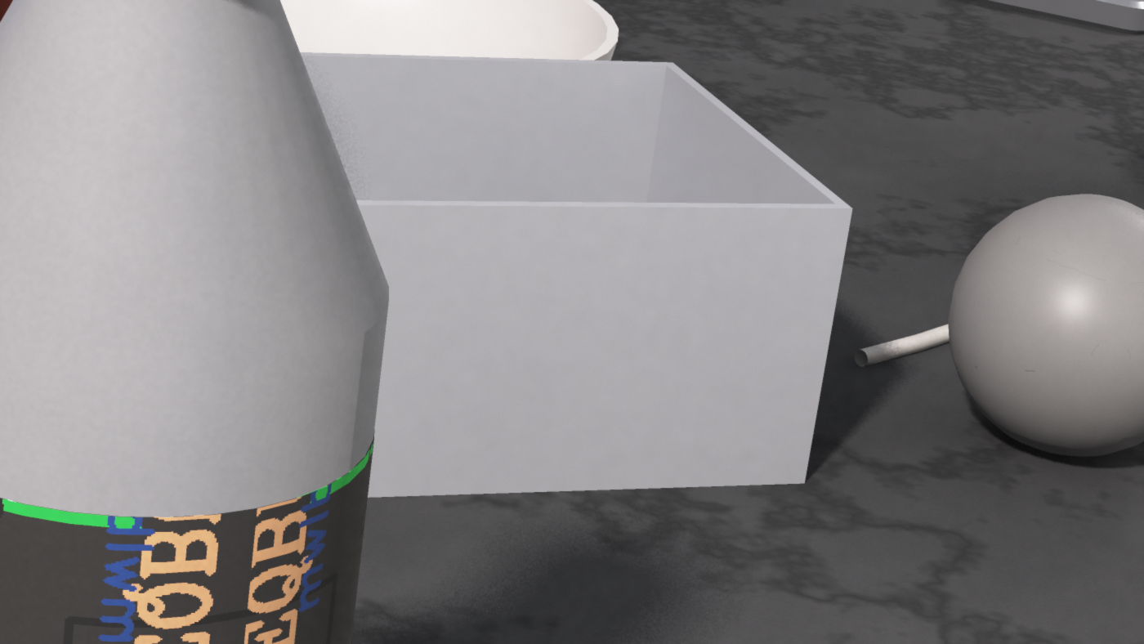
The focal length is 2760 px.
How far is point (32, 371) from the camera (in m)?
0.283
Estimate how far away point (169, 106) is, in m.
0.285
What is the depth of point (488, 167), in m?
0.626
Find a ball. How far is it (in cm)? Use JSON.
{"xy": [1056, 325], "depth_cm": 57.2}
